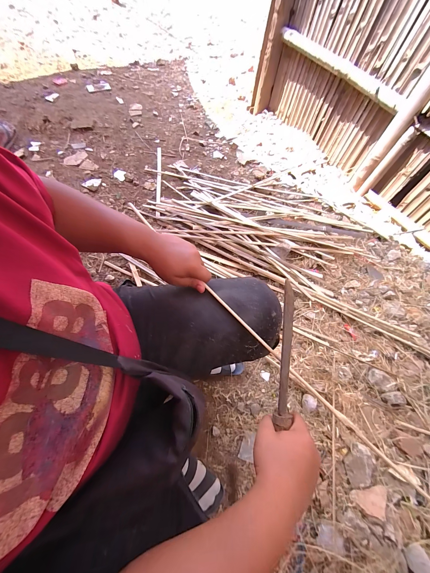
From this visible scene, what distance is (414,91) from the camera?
0.926m

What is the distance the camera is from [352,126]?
118.6 centimetres

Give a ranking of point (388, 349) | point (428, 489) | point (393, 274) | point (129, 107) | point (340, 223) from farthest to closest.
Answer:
1. point (129, 107)
2. point (340, 223)
3. point (393, 274)
4. point (388, 349)
5. point (428, 489)

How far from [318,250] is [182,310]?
846mm

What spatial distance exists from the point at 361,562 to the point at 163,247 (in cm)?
83.3

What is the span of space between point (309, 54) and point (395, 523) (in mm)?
1987

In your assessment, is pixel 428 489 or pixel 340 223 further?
pixel 340 223

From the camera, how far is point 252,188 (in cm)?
117.9

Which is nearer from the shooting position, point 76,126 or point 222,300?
point 222,300

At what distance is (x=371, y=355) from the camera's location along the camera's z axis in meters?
0.796

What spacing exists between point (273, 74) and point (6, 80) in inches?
77.10

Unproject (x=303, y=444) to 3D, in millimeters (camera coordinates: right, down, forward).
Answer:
(121, 216, 297)

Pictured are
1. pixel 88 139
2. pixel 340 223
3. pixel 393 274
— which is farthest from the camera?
pixel 88 139

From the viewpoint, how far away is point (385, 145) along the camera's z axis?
1.045 m

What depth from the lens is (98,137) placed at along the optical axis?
1346mm

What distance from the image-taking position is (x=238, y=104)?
1728 mm

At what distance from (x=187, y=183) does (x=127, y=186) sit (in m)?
0.322

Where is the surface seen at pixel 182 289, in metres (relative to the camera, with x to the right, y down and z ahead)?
(-0.064, 0.006, 0.431)

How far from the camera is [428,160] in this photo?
967mm

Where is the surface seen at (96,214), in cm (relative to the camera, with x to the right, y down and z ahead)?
(-19.2, -11.7, 35.2)

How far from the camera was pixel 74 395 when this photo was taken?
0.244m

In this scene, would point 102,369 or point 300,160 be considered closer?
point 102,369

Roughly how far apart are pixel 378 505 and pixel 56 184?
1.022m
